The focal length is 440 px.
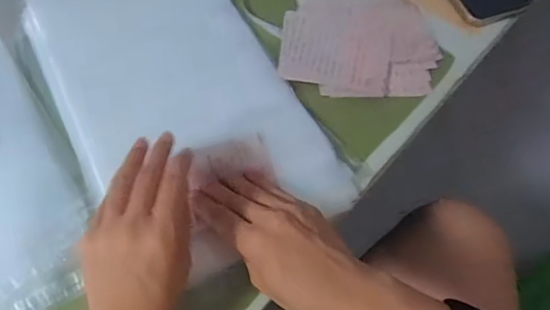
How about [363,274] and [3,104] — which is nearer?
[363,274]

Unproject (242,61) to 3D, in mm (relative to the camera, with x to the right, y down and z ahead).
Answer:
(-35, -94, 446)

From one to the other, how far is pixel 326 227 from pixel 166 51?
246 millimetres

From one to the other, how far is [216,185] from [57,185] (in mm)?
143

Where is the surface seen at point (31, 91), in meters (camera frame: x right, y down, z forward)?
(-0.239, -0.063, 0.397)

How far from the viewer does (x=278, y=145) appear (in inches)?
16.95

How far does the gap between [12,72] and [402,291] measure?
39.7 cm

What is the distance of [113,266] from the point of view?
0.866 feet

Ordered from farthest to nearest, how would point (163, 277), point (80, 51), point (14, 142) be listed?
point (80, 51), point (14, 142), point (163, 277)

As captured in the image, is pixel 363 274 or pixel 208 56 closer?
pixel 363 274

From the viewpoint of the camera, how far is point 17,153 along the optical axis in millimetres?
370

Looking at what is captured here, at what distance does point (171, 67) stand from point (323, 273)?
0.844 feet

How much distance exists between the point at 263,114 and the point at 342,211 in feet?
0.389

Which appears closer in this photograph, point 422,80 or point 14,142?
point 14,142

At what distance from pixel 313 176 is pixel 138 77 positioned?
0.199 meters

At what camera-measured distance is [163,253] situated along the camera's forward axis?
26.6 cm

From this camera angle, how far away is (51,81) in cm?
40.5

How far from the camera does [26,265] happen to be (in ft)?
1.076

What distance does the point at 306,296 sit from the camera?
1.007 ft

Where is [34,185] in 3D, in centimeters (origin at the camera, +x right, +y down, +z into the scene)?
(-21.5, 2.7, 36.0)

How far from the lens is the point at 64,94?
1.314ft

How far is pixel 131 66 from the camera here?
430 millimetres

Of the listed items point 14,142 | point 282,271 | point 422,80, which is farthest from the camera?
point 422,80
